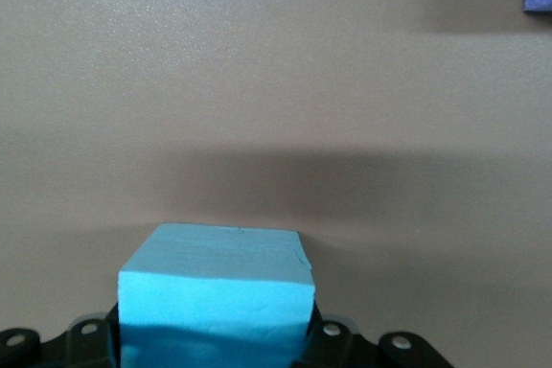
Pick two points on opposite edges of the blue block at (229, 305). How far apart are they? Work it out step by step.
True size ≈ 6.1 cm
Opposite edges: (119, 305), (312, 305)
Size in the image = 312 - 119 = 193 px
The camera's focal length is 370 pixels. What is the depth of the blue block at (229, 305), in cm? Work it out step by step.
Distance from the camera = focal length * true size / size in the image = 370 * 6.1 / 193 = 11.7 cm
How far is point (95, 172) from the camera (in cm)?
17.1
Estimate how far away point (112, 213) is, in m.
0.174
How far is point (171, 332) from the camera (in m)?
0.116
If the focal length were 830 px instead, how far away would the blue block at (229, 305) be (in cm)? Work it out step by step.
Distance from the camera = focal length * true size / size in the image = 830 * 6.1 / 193 = 26.2 cm
